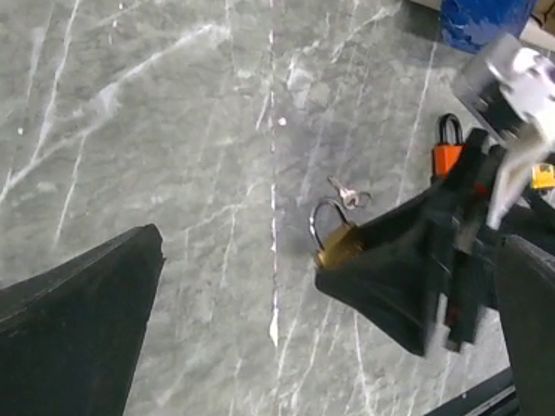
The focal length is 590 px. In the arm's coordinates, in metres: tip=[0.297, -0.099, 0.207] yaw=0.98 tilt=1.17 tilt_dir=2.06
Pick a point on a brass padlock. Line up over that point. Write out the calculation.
Brass padlock: at (343, 243)
Going straight down, the gripper lands at: (37, 226)
Offset right in the picture ≈ 0.161 m
Offset up in the picture ≈ -0.011 m
Picture right, in the arm's axes = (cos(yaw), sin(yaw)) = (cos(0.98), sin(0.98)) = (0.557, 0.830)
Picture up, in the arm's axes = (-sin(yaw), cos(yaw)) = (-0.830, 0.557)
Move = offset right × picture right + offset up × picture up = 0.161 × (0.557, 0.830) + (-0.011) × (-0.830, 0.557) = (0.099, 0.128) m
Goal = tip + move = (0.297, -0.099) + (0.099, 0.128) = (0.396, 0.029) m
Distance to move = √(0.099² + 0.128²) = 0.162 m
Already lined up (within 0.02 m)? 0.162 ≥ 0.02, so no
